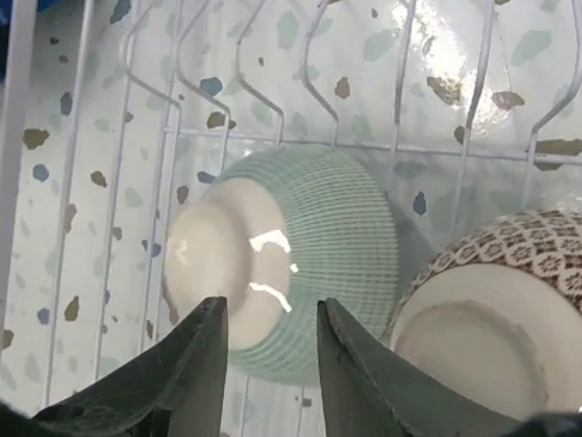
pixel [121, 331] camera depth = 350 millimeters
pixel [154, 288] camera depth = 341 millimeters
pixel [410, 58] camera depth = 283 millimeters
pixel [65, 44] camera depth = 376 millimeters
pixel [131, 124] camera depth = 352 millimeters
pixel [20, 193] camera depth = 389 millimeters
